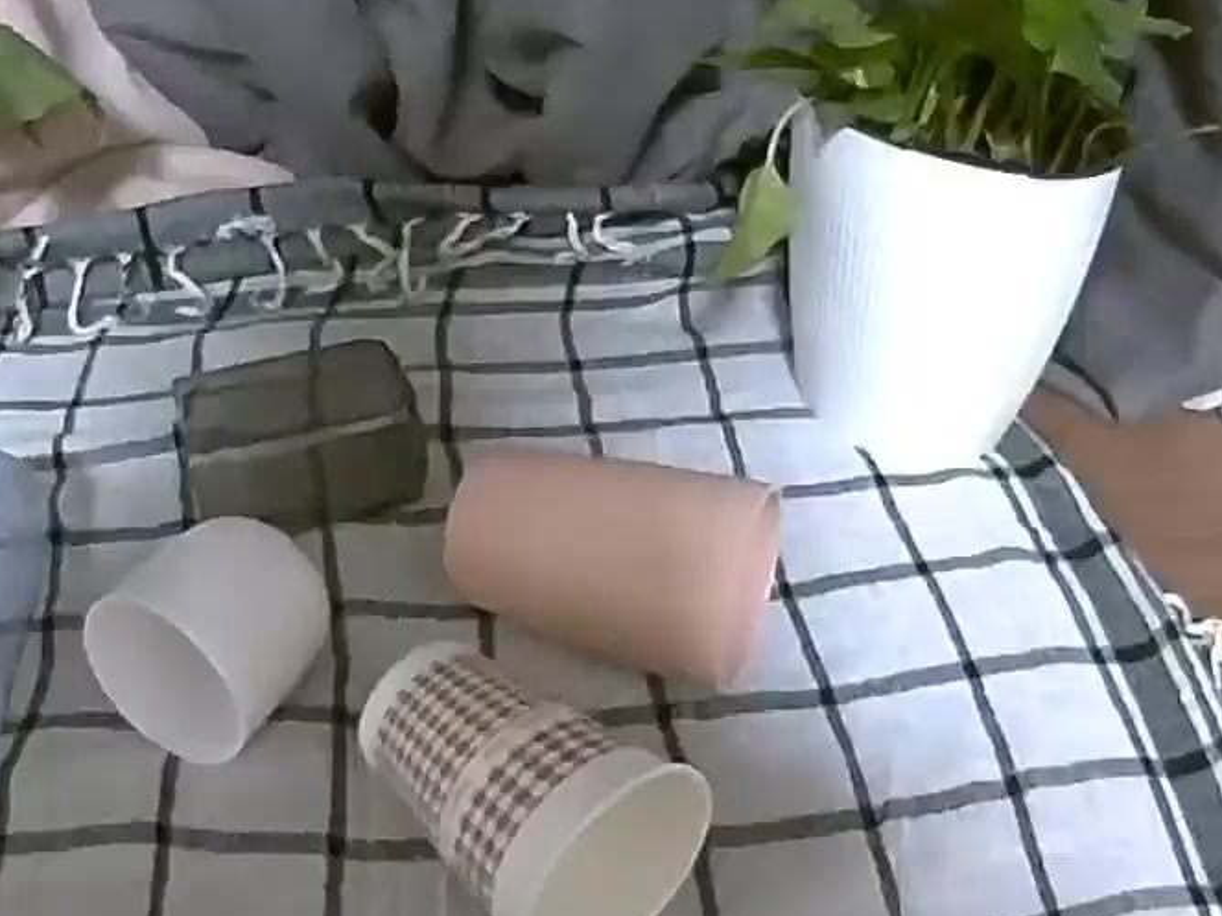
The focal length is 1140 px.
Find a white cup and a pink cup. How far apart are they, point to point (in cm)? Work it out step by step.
White cup: pixel (212, 631), depth ≈ 34.1 cm
Pink cup: pixel (644, 564), depth ≈ 36.2 cm
Gap in the image plane ≈ 13.6 cm
Depth gap = 36.2 − 34.1 = 2.1 cm
Distance = √(gap in the image plane² + depth gap²) = √(13.6² + 2.1²) = 13.8 cm
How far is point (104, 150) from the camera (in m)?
0.56
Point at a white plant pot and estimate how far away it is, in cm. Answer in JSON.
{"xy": [929, 273], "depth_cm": 39.8}
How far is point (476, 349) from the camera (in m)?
0.54
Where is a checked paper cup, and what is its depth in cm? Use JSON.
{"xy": [572, 830], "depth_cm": 28.4}
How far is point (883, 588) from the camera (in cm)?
42.7
